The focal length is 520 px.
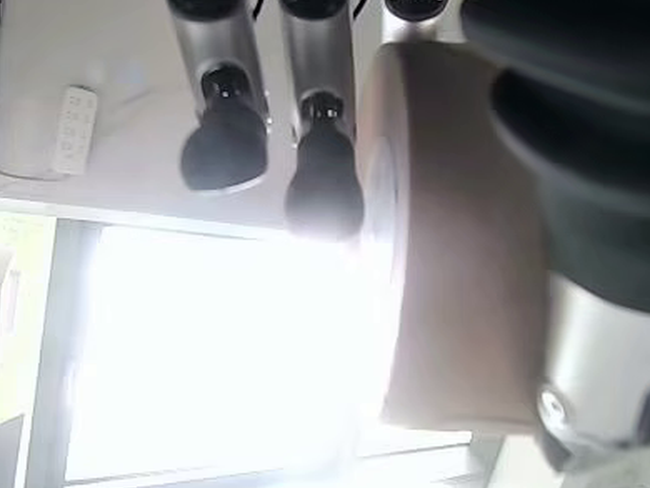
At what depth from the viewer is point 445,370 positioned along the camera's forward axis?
0.10 m

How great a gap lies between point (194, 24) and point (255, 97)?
21 mm

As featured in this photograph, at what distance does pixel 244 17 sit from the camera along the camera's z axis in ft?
0.40

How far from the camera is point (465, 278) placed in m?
0.09

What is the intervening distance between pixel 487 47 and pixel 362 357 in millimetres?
76

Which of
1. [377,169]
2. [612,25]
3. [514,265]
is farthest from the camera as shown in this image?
[377,169]

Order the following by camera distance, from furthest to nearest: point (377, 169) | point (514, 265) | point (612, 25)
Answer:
point (377, 169), point (514, 265), point (612, 25)

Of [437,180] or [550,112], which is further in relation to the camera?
[437,180]

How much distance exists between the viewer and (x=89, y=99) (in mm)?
1250

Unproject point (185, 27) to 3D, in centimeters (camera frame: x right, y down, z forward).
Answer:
(-3.1, -4.9, 12.0)

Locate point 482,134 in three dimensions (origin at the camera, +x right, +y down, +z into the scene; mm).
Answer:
(28, -20, 91)

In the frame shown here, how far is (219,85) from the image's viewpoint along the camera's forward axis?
12.6cm

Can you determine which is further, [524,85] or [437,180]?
[437,180]

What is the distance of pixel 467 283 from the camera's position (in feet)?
0.29

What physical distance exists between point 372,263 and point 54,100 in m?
1.33

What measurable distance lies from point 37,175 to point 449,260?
1398 millimetres

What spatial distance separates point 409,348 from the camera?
3.75 inches

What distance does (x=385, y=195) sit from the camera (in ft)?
0.35

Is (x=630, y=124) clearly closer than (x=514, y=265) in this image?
Yes

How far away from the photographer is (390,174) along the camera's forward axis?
0.344ft

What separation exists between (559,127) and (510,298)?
0.04 m

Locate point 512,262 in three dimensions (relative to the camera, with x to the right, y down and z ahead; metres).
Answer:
(0.033, 0.003, 0.088)
